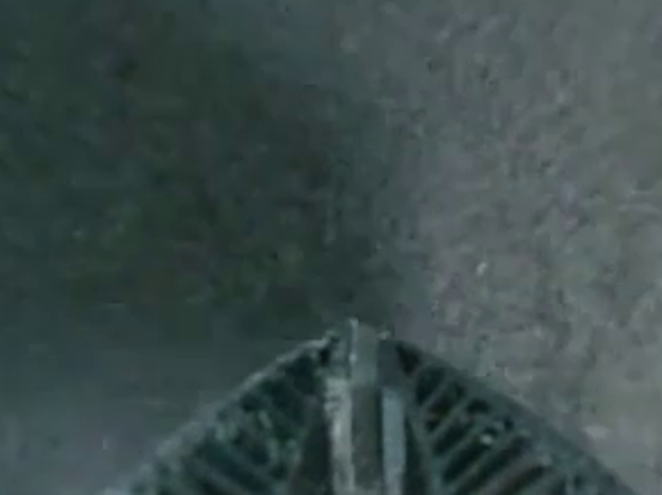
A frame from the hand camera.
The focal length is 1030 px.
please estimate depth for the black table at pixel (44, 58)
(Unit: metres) Around 0.142 m.
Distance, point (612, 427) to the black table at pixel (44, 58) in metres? Around 0.093 m.
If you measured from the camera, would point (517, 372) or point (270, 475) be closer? Point (270, 475).
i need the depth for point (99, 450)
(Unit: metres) Around 0.144 m.
